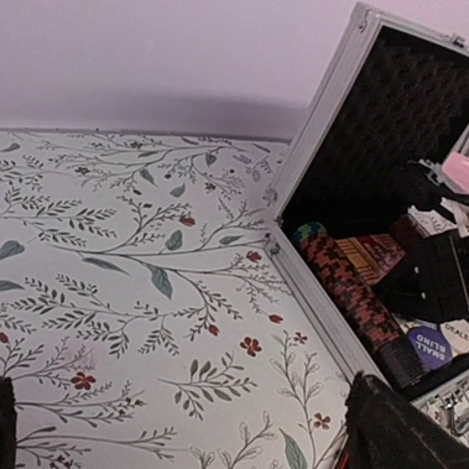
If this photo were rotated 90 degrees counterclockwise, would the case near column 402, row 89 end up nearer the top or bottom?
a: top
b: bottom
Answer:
a
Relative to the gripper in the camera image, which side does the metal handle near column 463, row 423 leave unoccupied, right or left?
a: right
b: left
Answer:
b
